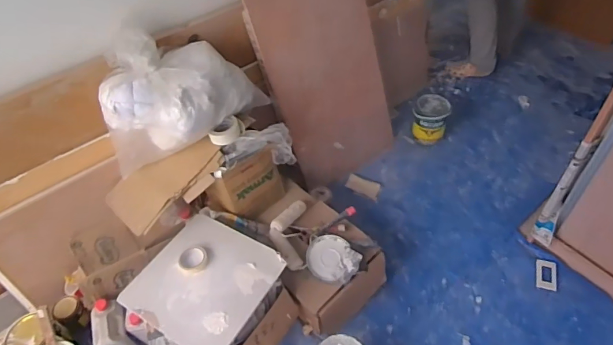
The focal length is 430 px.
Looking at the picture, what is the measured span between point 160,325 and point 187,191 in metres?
0.452

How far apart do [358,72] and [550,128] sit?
1.114m

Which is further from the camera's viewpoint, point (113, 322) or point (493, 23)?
point (493, 23)

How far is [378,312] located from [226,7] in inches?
52.23

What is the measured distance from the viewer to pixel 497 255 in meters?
1.820

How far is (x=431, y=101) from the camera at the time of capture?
2.160 m

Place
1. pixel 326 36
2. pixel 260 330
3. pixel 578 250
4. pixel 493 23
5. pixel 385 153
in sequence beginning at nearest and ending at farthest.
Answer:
pixel 260 330
pixel 578 250
pixel 326 36
pixel 385 153
pixel 493 23

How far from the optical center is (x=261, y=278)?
139.6 centimetres

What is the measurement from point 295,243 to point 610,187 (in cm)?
110.9

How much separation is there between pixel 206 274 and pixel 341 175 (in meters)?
0.894

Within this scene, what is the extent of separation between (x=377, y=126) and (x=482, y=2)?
945 mm

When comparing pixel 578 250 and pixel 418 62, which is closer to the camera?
pixel 578 250

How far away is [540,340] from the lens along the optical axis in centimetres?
159.5

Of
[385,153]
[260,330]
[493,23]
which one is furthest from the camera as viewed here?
[493,23]

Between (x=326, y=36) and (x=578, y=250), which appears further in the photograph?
(x=326, y=36)

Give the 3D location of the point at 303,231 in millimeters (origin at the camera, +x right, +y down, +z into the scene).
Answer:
(-10, 226, 1647)

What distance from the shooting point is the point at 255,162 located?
1.583m

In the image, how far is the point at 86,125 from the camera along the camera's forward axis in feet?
5.475

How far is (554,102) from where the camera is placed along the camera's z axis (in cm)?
245.2

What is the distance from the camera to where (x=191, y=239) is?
1526 millimetres

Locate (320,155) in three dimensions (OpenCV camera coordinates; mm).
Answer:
(68, -82, 2068)

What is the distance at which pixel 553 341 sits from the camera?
1590mm

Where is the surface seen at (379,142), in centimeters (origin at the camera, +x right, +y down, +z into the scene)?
(37.2, -15.4, 219.6)
